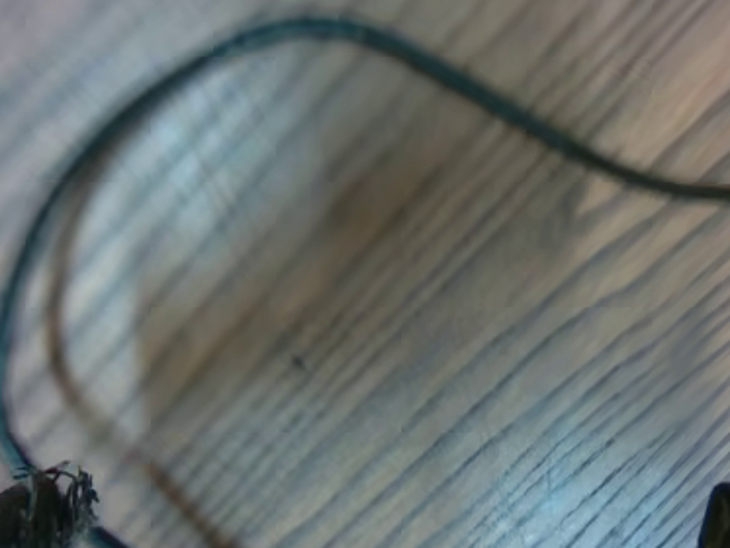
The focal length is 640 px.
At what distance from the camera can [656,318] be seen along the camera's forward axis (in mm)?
170

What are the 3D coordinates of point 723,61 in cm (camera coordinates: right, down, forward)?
(9.3, -5.5, 16.0)

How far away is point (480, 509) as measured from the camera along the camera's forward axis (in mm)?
177

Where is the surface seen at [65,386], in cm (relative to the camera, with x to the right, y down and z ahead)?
(-7.6, 2.9, 16.5)

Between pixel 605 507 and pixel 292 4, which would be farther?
pixel 605 507

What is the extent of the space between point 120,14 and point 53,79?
2.2cm

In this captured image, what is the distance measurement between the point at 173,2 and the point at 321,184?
2.15 inches

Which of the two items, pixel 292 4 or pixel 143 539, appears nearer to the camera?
pixel 292 4

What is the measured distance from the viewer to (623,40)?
158 millimetres

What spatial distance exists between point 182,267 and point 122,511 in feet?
0.23

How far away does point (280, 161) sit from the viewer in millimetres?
159

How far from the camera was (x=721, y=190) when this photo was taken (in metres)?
0.17

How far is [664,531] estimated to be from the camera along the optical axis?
0.18 m

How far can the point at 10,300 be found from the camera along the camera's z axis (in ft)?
0.53

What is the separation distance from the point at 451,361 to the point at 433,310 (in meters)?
0.01

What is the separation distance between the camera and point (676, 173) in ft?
0.54

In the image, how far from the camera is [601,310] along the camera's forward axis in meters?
0.17

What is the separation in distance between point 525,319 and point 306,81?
8.3 cm

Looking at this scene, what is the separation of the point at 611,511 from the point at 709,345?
2.18 inches

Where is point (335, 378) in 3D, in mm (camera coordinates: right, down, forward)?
(-8, 28, 169)
